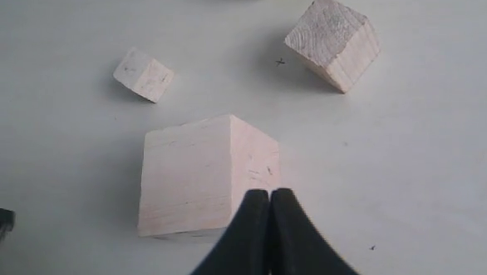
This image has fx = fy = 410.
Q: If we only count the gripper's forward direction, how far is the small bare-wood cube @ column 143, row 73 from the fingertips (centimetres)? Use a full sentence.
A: Along where the gripper points, the separation between its tips and the small bare-wood cube @ column 143, row 73 is 30.3 centimetres.
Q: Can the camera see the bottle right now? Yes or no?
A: No.
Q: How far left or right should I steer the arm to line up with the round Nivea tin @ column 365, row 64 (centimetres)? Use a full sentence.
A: The camera can't see the round Nivea tin from here.
